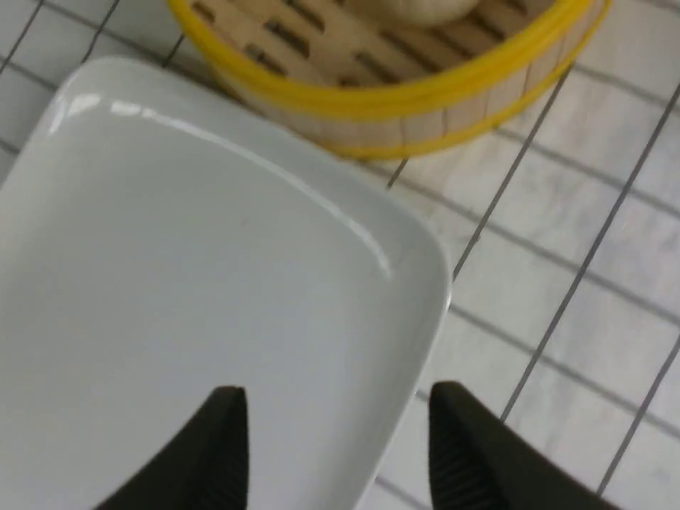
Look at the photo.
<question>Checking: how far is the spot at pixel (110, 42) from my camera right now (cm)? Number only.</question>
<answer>38.9</answer>
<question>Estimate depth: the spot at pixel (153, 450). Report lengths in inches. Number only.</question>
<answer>12.6</answer>
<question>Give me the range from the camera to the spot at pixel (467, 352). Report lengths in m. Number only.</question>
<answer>0.306</answer>
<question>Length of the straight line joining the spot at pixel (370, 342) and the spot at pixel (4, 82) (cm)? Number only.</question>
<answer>29.0</answer>
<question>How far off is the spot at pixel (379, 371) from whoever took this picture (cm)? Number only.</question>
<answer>30.1</answer>
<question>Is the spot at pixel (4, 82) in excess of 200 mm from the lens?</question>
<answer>Yes</answer>
